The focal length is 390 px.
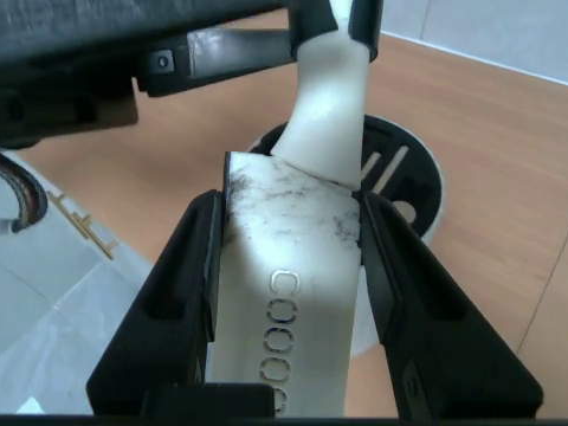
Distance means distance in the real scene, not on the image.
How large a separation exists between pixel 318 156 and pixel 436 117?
54.8cm

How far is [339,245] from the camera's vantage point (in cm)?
12.1

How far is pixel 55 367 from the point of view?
3.947 feet

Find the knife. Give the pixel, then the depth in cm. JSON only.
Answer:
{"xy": [291, 231], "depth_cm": 11.9}

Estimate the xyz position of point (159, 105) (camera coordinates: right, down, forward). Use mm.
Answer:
(-222, -190, 674)

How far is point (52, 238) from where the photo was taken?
1164mm

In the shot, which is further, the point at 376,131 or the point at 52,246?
the point at 52,246

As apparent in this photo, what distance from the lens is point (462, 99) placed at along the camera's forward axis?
628mm

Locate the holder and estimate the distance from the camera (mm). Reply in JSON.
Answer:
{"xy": [404, 166], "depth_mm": 282}

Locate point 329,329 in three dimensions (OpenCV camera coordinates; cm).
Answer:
(1.4, 3.6, 12.1)

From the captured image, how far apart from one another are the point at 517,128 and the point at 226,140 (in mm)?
433

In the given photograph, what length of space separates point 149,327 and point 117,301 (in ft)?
4.644

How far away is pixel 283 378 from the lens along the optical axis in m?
0.118

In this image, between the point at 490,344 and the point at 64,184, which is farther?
the point at 64,184

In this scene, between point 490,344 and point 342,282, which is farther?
point 342,282

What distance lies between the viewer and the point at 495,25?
64.3cm

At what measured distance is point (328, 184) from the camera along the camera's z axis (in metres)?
0.124

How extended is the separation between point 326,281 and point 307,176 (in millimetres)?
33

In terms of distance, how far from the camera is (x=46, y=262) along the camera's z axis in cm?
118.0
